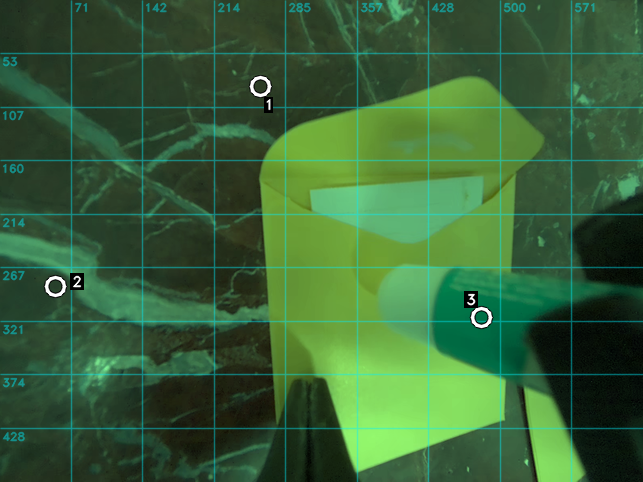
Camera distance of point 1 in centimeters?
8.5
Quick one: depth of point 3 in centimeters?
6.1
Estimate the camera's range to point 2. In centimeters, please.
6.9
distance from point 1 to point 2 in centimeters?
7.9
